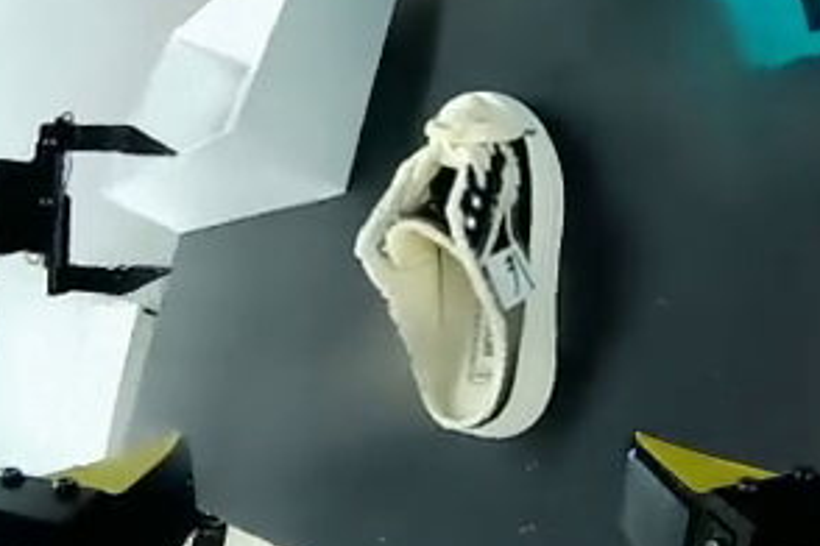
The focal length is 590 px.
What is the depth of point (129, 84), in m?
1.652
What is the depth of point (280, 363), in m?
0.560
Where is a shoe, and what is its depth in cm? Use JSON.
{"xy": [478, 263], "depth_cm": 33.4}
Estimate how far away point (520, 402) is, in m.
0.352
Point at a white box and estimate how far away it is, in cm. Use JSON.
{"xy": [271, 82], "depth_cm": 53.2}
